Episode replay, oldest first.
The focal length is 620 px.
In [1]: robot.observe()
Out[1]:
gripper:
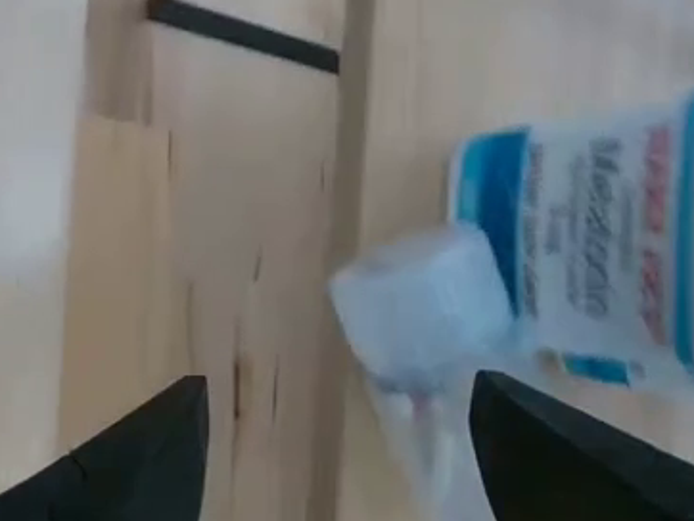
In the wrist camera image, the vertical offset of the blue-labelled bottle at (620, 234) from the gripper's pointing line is 2.7 centimeters up.
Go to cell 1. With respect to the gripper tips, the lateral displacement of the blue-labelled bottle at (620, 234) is 5.1 centimeters right.
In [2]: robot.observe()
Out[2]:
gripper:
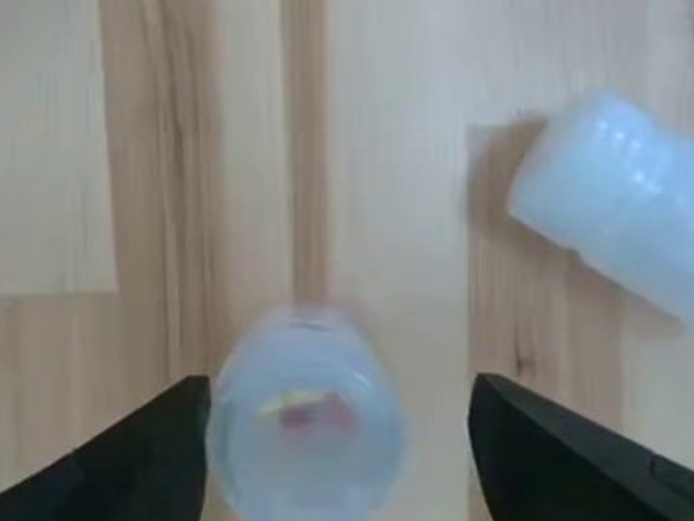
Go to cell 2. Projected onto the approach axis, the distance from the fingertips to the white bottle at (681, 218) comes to 2.5 centimeters.
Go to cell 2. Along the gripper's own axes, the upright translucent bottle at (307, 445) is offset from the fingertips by 0.7 centimeters left, 0.1 centimeters down and 1.1 centimeters back.
